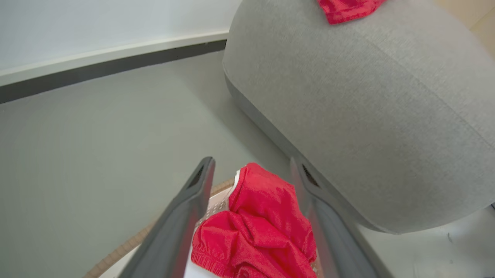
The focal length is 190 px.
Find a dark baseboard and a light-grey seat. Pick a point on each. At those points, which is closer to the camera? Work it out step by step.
Dark baseboard: at (171, 55), depth ≈ 56.1 cm
Light-grey seat: at (365, 91), depth ≈ 27.2 cm
Comparison: 27.2 < 56.1
Answer: light-grey seat
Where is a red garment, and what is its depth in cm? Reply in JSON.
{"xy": [253, 241], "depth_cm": 25.6}
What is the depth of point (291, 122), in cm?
37.6
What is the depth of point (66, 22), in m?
0.344
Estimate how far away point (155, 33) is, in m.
0.486
